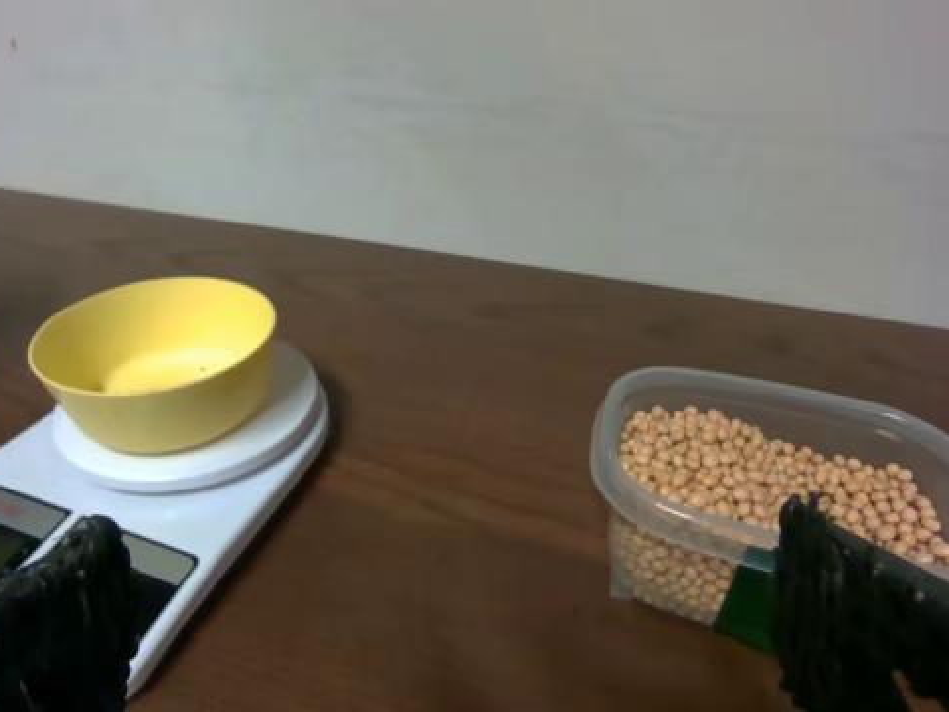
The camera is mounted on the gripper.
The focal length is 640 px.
### Which is farther from the tips of the gripper's fingers, the tan beans at (764, 475) or the pale yellow bowl at (155, 356)?
the pale yellow bowl

### In the image, to move the pale yellow bowl at (155, 356) to the white scale at (2, 544), is the direction down or up?
down

### Which horizontal direction does the tan beans at (764, 475) take toward the white scale at (2, 544) in this image, right or left?
left

